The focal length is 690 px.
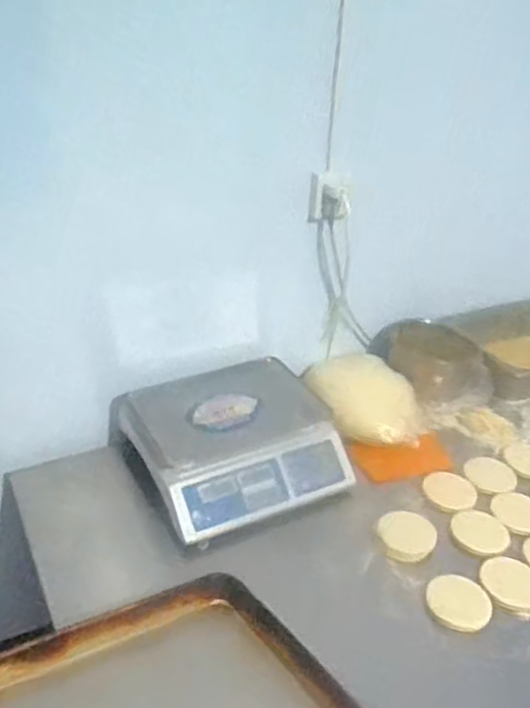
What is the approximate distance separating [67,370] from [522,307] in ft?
3.66

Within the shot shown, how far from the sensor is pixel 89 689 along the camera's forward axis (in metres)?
0.89

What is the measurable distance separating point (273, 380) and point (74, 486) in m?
0.43

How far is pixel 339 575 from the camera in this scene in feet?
3.52

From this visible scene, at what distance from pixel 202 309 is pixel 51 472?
0.45m

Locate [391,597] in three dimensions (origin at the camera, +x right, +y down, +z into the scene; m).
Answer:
(0.193, 0.372, 1.037)

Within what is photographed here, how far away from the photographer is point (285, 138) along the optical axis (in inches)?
50.58

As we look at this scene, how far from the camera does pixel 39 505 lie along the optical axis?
127.5 cm

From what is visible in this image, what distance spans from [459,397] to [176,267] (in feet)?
2.18

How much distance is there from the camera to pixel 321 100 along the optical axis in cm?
123.0

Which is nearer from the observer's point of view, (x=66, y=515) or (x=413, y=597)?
(x=413, y=597)

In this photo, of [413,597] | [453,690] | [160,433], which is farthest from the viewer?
[160,433]

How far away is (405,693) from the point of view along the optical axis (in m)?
0.90

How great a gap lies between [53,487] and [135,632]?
0.43 meters

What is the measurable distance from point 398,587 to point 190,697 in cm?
35.4

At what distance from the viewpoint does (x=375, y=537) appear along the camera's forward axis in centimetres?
112.6

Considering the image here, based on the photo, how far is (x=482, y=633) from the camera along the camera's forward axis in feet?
3.24

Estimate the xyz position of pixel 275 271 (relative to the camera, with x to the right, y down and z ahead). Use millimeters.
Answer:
(21, -170, 1422)

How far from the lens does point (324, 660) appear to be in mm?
938

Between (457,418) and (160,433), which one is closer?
(160,433)

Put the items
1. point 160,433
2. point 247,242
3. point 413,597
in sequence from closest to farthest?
point 413,597
point 160,433
point 247,242

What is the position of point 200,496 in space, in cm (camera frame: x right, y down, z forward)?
(-10.6, 23.5, 112.4)

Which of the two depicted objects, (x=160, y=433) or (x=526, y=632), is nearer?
(x=526, y=632)
